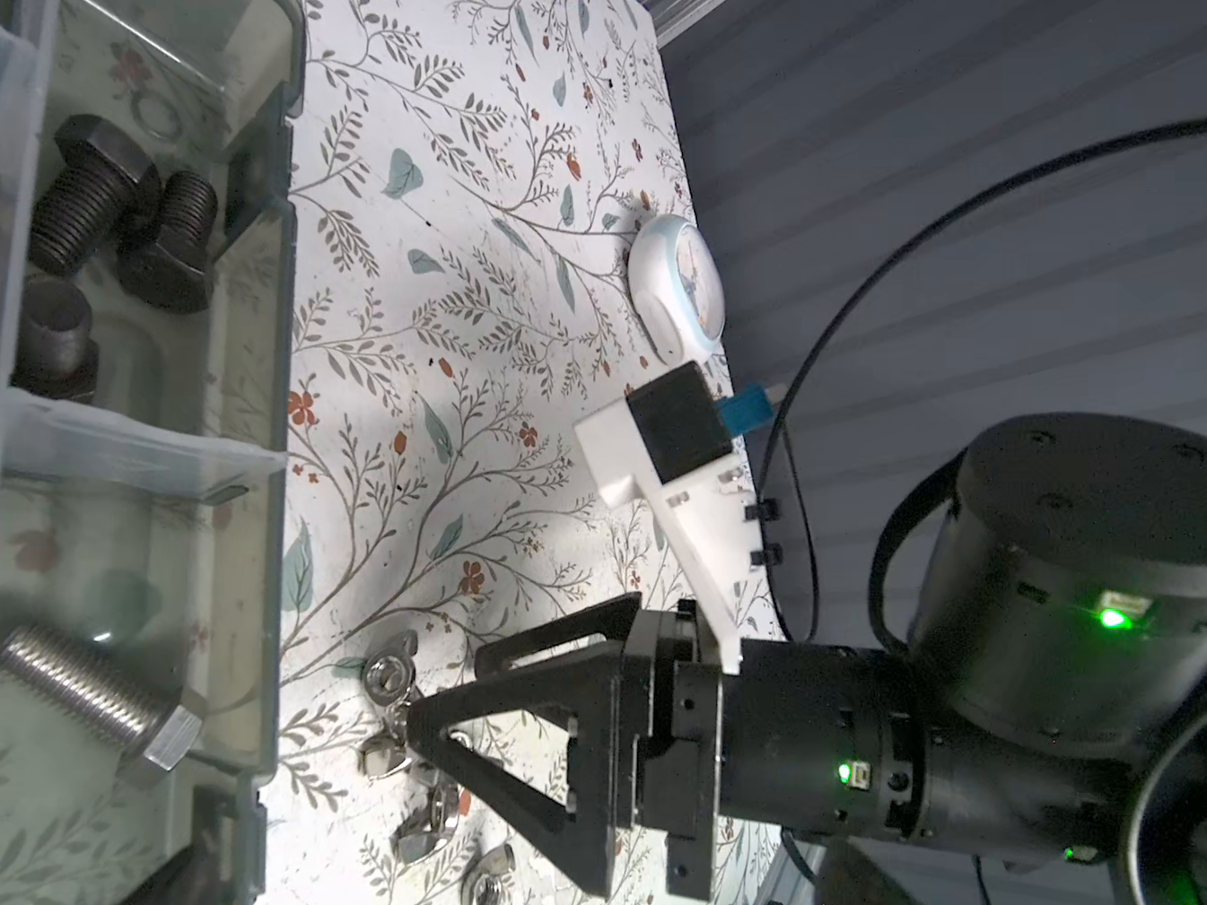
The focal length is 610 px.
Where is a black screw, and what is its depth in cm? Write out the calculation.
Location: (164, 261)
Edge pixels: (161, 308), (172, 175)
Size in the image = √((172 - 161)² + (308 - 175)²) = 133 px
Physical size ≈ 4.0 cm
Depth = focal length · physical size / size in the image = 610 · 4.0 / 133 = 18.3 cm
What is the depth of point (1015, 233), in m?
0.476
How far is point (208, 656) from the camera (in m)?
0.188
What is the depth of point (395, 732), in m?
0.241
